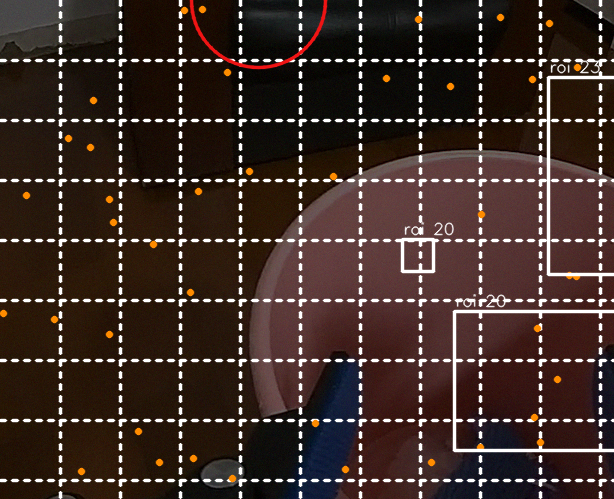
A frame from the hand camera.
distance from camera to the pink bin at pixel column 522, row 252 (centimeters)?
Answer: 30.0
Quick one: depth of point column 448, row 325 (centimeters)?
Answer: 33.4
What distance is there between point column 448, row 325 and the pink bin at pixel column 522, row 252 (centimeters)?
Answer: 6.5
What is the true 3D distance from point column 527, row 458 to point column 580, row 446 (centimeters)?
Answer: 4.0
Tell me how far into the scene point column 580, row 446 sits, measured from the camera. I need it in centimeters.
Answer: 33.2
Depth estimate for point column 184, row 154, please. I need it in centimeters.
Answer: 103.6
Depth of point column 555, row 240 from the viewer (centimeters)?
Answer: 28.9
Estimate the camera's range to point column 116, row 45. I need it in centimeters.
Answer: 151.1
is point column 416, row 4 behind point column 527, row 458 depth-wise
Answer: Yes
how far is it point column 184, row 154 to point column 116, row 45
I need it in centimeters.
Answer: 69.7
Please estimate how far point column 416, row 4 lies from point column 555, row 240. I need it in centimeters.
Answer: 82.0
